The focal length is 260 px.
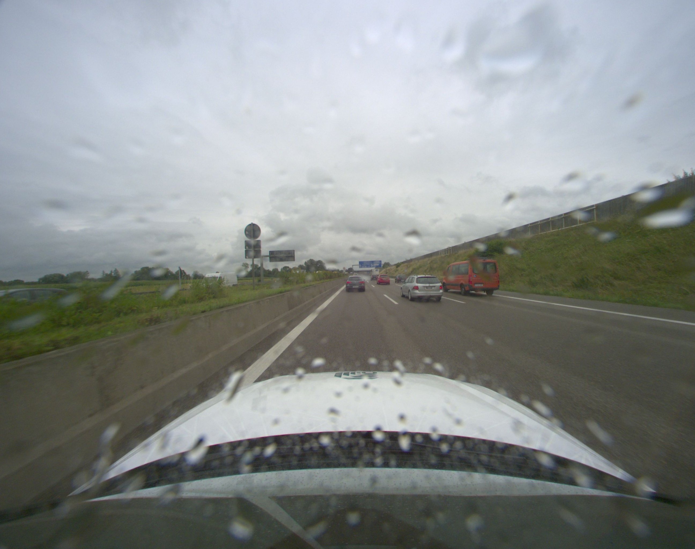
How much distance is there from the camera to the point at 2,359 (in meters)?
1.92

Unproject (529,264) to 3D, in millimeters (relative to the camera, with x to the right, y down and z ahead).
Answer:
(19153, -848, 28110)

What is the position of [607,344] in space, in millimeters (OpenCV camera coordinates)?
(5309, 1460, 5420)

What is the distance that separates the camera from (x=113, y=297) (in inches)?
184

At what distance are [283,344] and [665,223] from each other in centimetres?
2767

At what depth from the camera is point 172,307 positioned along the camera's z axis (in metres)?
5.75

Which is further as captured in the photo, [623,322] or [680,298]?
[680,298]

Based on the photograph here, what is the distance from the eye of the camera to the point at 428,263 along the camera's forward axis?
77724 mm

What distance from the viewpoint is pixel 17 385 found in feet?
6.06

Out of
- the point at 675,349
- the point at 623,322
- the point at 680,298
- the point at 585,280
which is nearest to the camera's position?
the point at 675,349

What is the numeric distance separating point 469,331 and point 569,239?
94.7 ft

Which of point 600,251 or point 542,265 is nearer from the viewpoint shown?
point 600,251

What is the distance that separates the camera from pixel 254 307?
20.0 ft

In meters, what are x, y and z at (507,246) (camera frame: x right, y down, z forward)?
(22.36, -3.73, 37.52)

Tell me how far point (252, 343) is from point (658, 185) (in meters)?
33.2

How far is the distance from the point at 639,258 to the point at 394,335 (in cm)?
2123

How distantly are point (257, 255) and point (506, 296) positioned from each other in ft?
48.5

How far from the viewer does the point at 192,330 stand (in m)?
3.79

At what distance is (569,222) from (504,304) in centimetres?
2719

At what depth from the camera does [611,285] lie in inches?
673

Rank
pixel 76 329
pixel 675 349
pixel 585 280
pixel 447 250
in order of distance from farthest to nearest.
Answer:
pixel 447 250
pixel 585 280
pixel 675 349
pixel 76 329

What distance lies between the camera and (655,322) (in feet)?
24.8

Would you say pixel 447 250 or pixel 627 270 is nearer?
pixel 627 270
